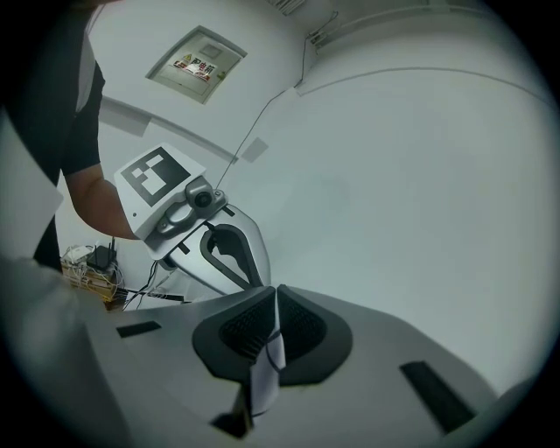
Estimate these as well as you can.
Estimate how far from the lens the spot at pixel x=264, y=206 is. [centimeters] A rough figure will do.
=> Its depth is about 64 centimeters.
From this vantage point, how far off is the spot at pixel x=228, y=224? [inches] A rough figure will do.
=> 6 inches, roughly.
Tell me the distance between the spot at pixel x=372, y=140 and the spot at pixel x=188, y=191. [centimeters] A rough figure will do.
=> My estimate is 50 centimeters.
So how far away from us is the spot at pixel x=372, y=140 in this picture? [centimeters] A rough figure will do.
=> About 34 centimeters.
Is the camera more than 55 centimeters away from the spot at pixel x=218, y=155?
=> Yes
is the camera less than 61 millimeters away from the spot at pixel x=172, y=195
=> No
